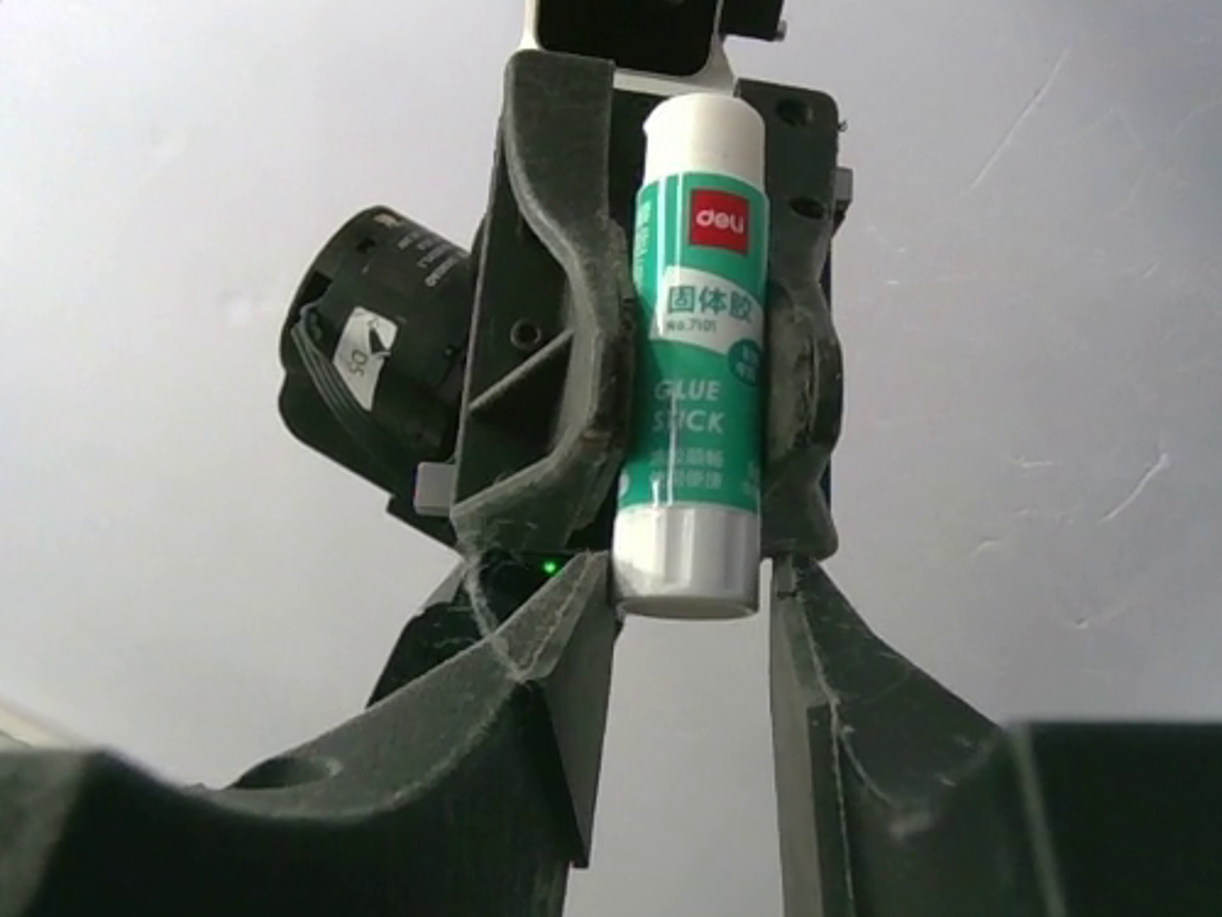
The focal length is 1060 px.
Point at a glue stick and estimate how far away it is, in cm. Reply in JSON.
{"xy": [685, 536], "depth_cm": 13.5}
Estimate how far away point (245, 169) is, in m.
0.682
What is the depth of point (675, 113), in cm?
15.2
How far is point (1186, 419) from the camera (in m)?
0.659
